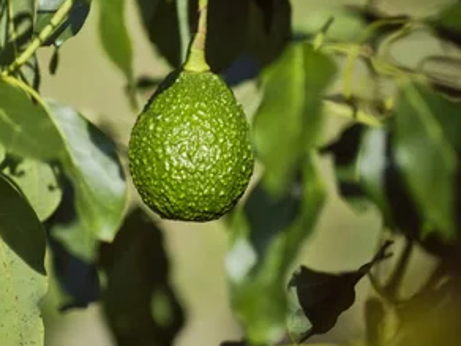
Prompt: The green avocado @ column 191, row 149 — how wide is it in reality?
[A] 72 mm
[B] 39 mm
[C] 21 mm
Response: A

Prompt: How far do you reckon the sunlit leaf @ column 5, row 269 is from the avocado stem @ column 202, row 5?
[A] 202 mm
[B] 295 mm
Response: A

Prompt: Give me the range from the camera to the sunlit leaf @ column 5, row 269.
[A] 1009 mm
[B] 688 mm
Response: A

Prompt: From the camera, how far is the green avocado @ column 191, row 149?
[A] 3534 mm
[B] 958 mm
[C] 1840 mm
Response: B

